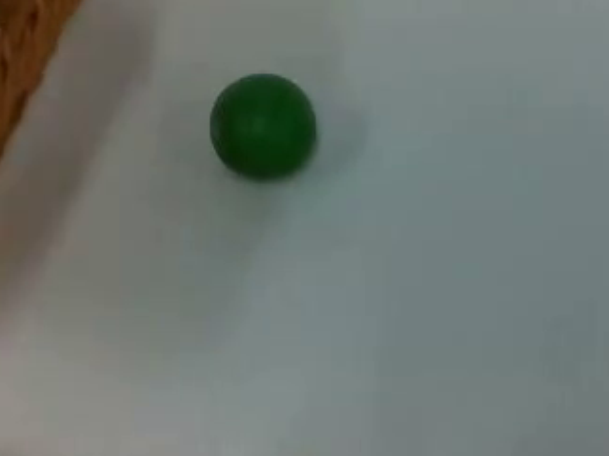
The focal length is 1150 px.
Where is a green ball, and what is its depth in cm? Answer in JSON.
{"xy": [263, 120], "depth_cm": 47.1}
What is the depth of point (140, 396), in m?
0.456
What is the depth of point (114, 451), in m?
0.446
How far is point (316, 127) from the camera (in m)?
0.512
